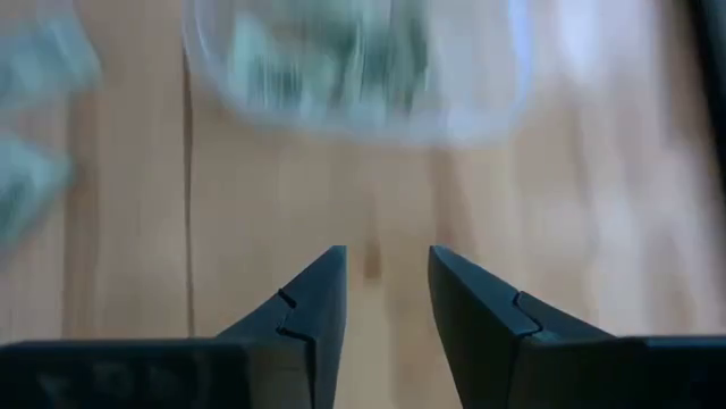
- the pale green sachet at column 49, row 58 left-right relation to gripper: left
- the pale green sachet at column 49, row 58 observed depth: 144 mm
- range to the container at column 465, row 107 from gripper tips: 132 mm
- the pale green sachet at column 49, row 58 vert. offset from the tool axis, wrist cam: 58 mm up
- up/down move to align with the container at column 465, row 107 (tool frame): 32 mm up
